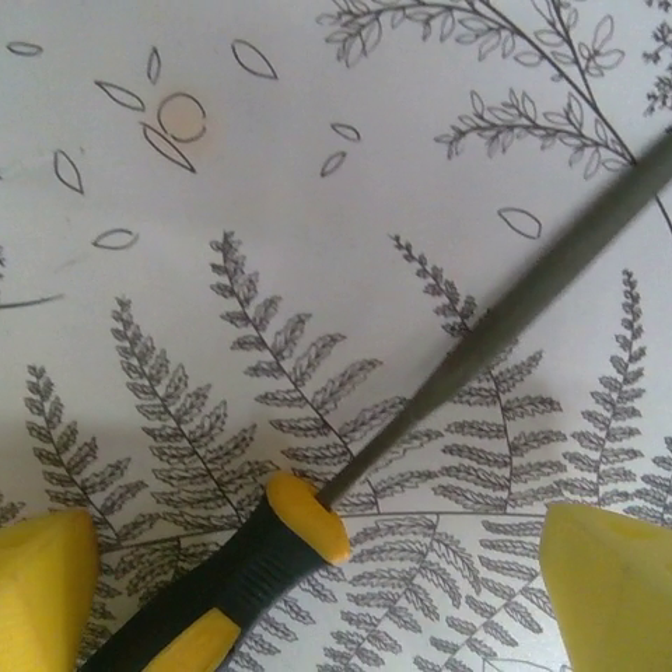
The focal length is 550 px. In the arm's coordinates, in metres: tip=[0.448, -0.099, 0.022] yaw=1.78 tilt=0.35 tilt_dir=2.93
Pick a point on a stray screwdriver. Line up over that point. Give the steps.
Stray screwdriver: pixel (256, 574)
Spot straight below the gripper: (320, 536)
Offset right in the picture ≈ -0.010 m
Offset up in the picture ≈ -0.005 m
Picture right, in the arm's axes = (cos(yaw), sin(yaw)) = (cos(1.78), sin(1.78)) = (-0.208, 0.978)
Picture up, in the arm's axes = (-sin(yaw), cos(yaw)) = (-0.978, -0.208)
Move = offset right · picture right + offset up · picture up = -0.010 · (-0.208, 0.978) + (-0.005) · (-0.978, -0.208) = (0.007, -0.009) m
Goal = tip + move = (0.448, -0.099) + (0.007, -0.009) = (0.455, -0.108) m
Length of the move = √(0.007² + (-0.009)²) = 0.011 m
Lined up to begin with (within 0.02 m)? 0.011 < 0.02, so yes
